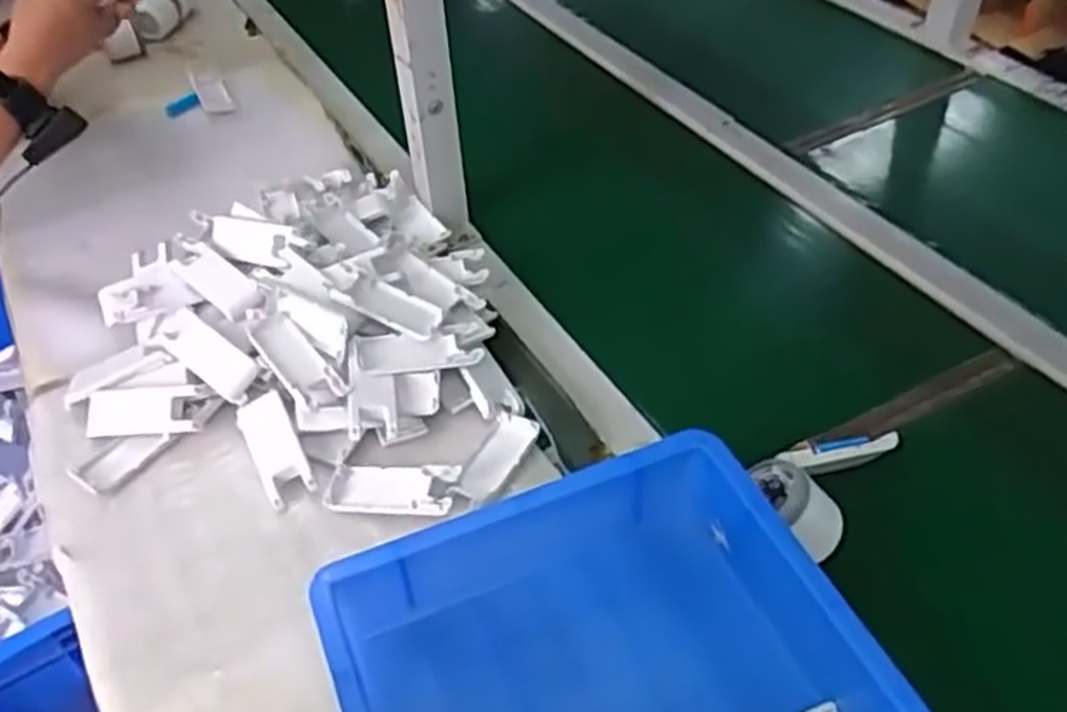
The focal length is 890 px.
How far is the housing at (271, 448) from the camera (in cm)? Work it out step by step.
Edges: (244, 401), (287, 503)
Actual span ≈ 8.9 cm
Apparent span = √((287 - 244)² + (503 - 401)²) = 111 px
Distance from the camera = focal length · actual span / apparent span = 890 · 8.9 / 111 = 71.4 cm
